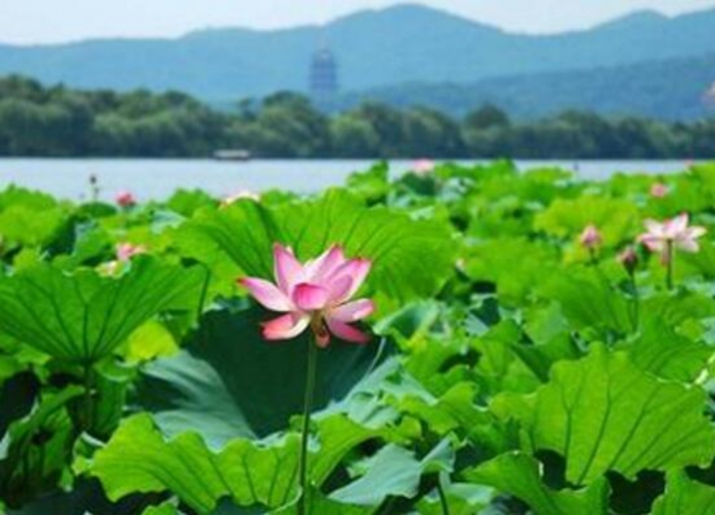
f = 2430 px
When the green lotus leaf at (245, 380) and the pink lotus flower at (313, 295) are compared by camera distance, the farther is the green lotus leaf.
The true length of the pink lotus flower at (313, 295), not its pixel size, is 0.2 m.
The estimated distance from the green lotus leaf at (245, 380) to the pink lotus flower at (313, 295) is 1.0 m.
